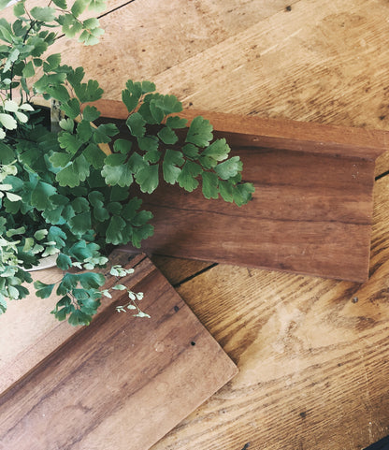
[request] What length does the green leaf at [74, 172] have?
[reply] 2.2 centimeters
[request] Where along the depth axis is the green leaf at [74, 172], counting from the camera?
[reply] 43.1 centimeters
